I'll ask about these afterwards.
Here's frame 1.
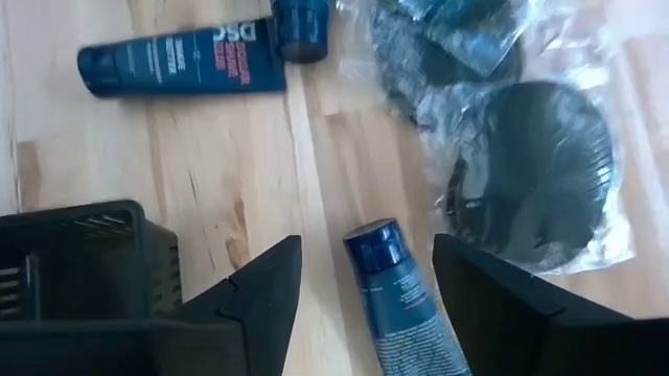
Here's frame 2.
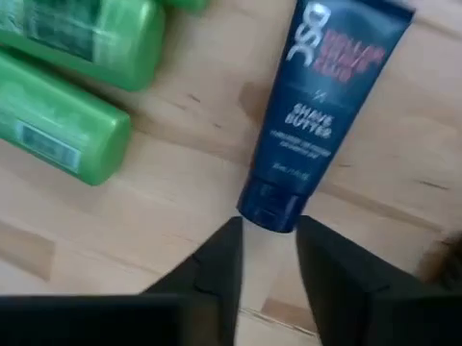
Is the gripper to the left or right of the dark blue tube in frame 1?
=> right
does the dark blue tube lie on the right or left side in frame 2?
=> right
